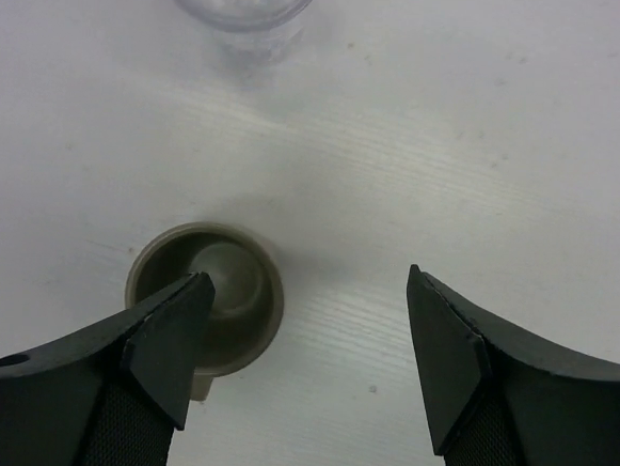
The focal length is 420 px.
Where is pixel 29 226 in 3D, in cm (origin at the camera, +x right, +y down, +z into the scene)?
(-14.8, -0.4, 22.4)

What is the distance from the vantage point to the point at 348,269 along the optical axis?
22.6 centimetres

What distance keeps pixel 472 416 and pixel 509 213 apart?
157 millimetres

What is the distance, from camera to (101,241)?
22.5 cm

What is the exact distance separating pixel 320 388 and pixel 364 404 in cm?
2.7

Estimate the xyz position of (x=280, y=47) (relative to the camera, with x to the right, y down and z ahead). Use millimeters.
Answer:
(-15, -96, 216)

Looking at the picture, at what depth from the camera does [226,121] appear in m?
0.220

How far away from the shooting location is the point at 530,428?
0.229 feet

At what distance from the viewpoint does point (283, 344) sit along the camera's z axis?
22.9 centimetres

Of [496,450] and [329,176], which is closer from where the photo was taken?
[496,450]

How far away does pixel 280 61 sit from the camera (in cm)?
21.7

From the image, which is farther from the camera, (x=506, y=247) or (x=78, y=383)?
(x=506, y=247)

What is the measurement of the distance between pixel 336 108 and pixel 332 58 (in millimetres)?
26

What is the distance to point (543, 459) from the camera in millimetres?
66

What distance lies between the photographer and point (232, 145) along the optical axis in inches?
8.68

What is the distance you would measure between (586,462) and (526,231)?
18.9 centimetres

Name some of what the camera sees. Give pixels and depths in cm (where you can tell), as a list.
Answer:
- table (493, 135): 22.0 cm
- clear tumbler (242, 2)
- olive-tan mug (239, 283): 22.7 cm
